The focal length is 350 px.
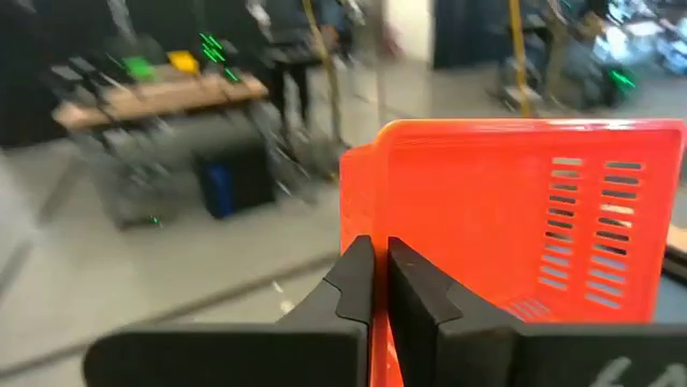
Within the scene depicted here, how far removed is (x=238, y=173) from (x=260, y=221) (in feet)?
1.182

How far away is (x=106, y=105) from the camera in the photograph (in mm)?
2152

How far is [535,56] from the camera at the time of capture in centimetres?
443.1

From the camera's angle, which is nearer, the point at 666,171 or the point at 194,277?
the point at 666,171

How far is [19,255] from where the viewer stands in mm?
2213

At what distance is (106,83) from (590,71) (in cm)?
505.9

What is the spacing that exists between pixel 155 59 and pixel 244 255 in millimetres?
1752

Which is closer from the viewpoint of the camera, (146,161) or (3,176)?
(146,161)

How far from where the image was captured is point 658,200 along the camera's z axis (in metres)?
0.169

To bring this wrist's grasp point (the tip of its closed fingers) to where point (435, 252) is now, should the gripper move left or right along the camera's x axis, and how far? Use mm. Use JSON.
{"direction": "right", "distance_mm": 40}

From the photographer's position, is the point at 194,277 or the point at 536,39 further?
the point at 536,39

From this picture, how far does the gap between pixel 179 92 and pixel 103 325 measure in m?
1.449

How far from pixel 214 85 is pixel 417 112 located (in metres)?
2.528

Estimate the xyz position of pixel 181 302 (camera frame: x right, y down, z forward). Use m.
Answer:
(-0.842, 0.541, 1.767)

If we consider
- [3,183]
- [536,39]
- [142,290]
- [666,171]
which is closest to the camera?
[666,171]

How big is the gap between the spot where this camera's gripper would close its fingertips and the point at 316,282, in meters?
1.799

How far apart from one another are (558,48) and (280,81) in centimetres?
350.6

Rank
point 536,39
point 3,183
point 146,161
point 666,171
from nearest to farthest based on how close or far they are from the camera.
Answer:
point 666,171
point 146,161
point 3,183
point 536,39

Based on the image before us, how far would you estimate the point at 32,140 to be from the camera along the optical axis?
12.554 feet

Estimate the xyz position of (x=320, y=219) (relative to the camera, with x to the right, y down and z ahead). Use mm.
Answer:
(-177, 157, 2377)

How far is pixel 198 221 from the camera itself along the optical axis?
2.440 m

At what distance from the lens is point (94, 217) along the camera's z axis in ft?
8.489

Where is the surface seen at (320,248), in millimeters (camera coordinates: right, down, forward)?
(-156, 313, 2099)

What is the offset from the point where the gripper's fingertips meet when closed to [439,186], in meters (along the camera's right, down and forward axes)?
(0.041, -0.025, 0.081)

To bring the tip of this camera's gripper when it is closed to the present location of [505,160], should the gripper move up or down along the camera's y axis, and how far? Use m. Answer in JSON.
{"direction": "up", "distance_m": 0.040}

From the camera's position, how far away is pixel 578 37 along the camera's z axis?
13.684 ft

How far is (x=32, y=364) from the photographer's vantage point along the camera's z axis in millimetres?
1496
